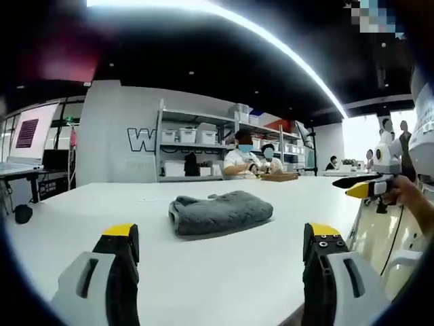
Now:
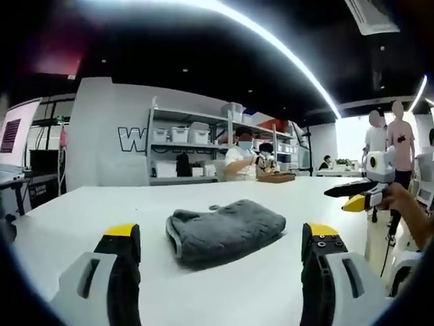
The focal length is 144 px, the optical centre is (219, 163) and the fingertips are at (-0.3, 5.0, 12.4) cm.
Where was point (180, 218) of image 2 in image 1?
[181, 203]
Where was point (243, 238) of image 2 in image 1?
[230, 217]
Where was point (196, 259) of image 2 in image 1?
[190, 230]
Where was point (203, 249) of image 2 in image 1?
[196, 222]
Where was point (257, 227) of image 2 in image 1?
[244, 210]
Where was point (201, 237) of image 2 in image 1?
[195, 213]
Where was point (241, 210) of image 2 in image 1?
[234, 199]
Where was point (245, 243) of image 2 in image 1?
[231, 221]
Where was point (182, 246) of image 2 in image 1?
[178, 219]
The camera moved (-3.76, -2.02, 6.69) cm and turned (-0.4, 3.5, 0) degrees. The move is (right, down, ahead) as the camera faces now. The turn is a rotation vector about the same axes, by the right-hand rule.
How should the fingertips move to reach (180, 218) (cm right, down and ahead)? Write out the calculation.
Match in image 1: (181, 203)
Lens distortion: too large to triangulate
Depth by eye: about 31.1 cm
Right of the camera: about -9.1 cm
Down from the camera: about 13.0 cm
Offset = (right, down, depth) - fingertips = (-9.1, 13.0, 31.1) - (-0.3, 5.0, 12.4) = (-8.8, 8.0, 18.7) cm
Between the fingers? no
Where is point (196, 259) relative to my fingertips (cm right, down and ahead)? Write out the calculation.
Match in image 1: (190, 230)
Lens distortion: too large to triangulate
Depth by eye: about 19.4 cm
Right of the camera: about -3.7 cm
Down from the camera: about 15.5 cm
Offset = (right, down, depth) - fingertips = (-3.7, 15.5, 19.4) - (-0.3, 5.0, 12.4) = (-3.4, 10.5, 7.0) cm
Between the fingers? no
